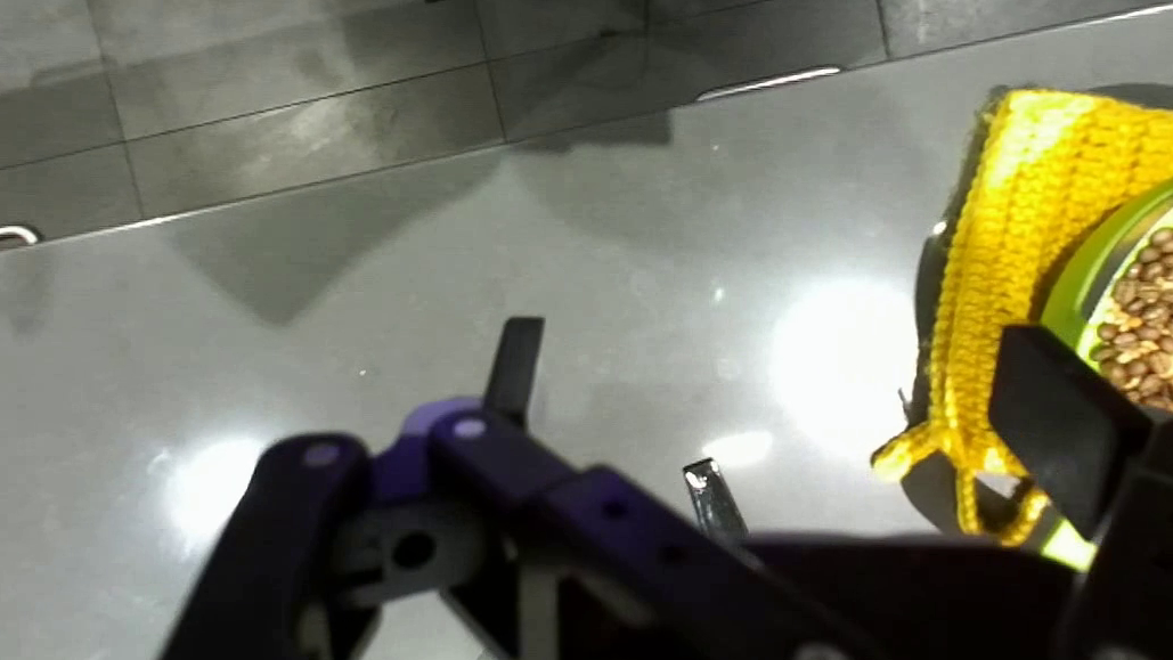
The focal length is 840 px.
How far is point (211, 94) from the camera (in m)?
1.302
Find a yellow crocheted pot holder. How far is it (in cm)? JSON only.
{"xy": [1082, 152], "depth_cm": 36.6}
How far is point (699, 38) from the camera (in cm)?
127.9
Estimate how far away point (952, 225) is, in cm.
39.3
